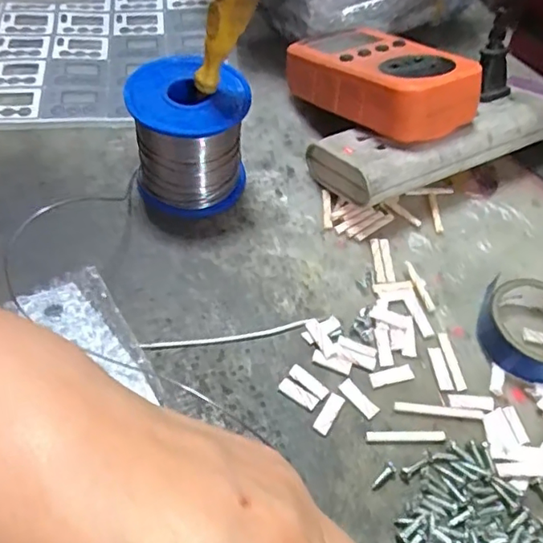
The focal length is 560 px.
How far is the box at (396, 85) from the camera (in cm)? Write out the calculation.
Opposite edges: (286, 54), (476, 113)
True span ≈ 12.6 cm
Span in the image = √((476 − 286)² + (113 − 54)²) = 199 px
Depth = focal length × true span / span in the image = 560 × 12.6 / 199 = 35.5 cm
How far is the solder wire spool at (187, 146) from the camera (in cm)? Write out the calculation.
Opposite edges: (187, 55), (187, 216)
True span ≈ 9.2 cm
Span in the image = 216 − 55 = 161 px
Depth = focal length × true span / span in the image = 560 × 9.2 / 161 = 32.0 cm
